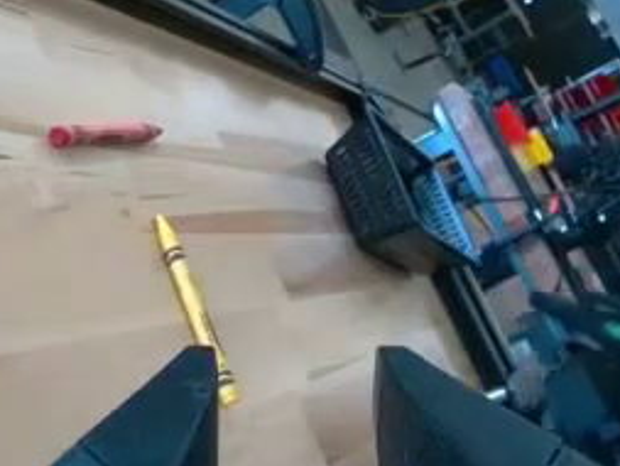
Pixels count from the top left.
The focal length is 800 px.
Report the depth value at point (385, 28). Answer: 506.4 cm
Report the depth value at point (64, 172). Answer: 32.9 cm
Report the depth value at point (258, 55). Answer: 60.9 cm
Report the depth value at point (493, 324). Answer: 83.7 cm
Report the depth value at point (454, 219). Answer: 73.3 cm
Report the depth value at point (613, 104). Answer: 438.1 cm
